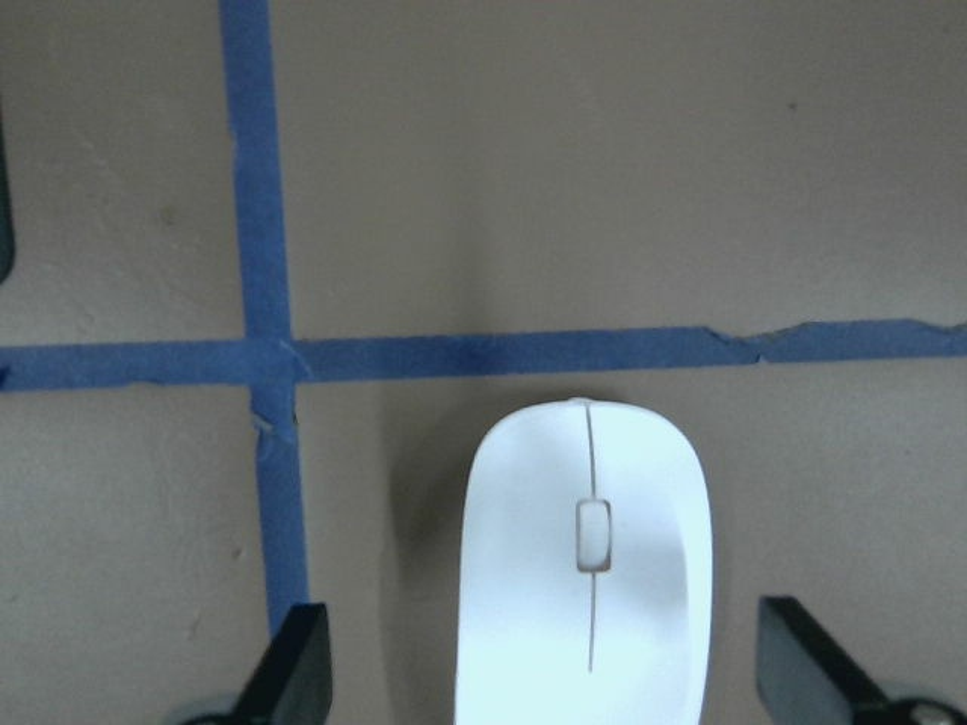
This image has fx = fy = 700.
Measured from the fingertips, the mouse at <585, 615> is 1.2cm away.
